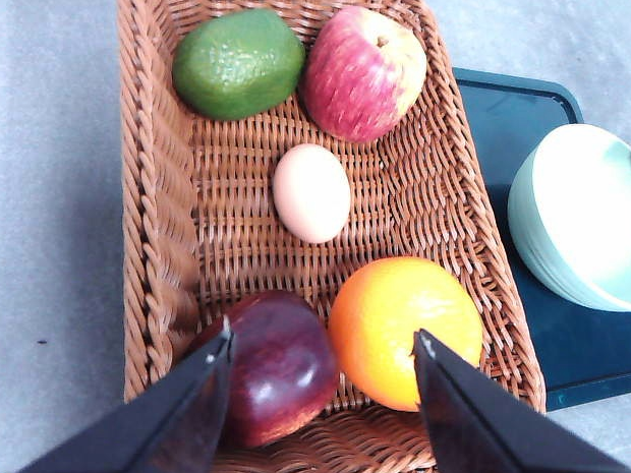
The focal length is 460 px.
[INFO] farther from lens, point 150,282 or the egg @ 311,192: the egg @ 311,192
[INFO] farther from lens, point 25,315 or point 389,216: point 389,216
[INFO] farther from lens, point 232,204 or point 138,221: point 232,204
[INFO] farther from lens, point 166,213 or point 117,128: point 117,128
